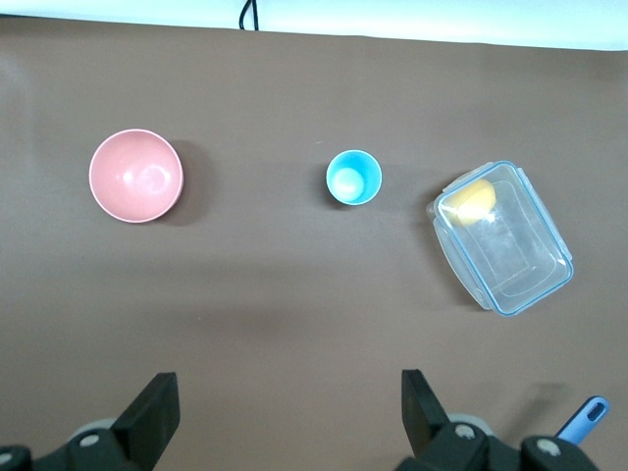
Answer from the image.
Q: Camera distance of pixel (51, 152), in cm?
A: Its depth is about 59.4 centimetres.
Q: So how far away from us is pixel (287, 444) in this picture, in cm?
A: It's about 60.5 centimetres away.
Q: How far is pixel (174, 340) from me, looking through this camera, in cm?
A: Approximately 59.9 centimetres.
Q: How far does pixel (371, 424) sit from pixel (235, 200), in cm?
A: 42.0 centimetres or so.
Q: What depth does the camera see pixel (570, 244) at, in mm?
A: Estimated at 612 millimetres.
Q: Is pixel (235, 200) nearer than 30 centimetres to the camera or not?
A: no
